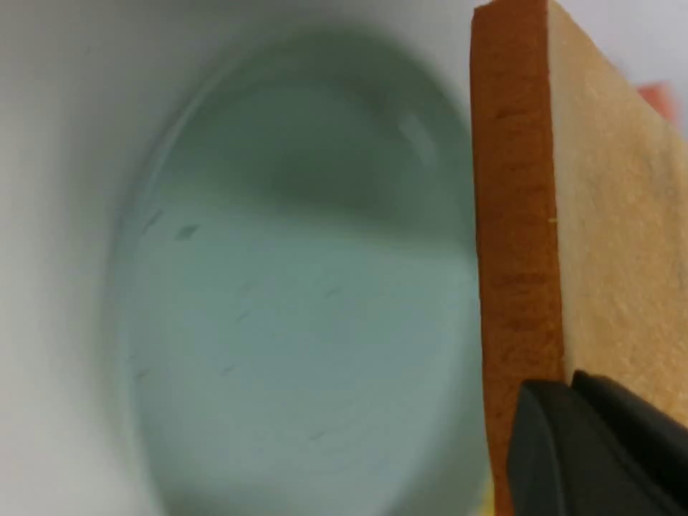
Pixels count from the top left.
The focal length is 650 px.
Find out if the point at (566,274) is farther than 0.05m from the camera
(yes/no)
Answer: yes
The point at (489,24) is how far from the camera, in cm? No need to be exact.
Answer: Roughly 13cm from the viewpoint.
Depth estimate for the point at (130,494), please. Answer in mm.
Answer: Looks like 150mm.
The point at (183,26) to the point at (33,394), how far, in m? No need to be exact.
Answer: About 0.10m.
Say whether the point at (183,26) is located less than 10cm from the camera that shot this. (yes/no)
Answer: no
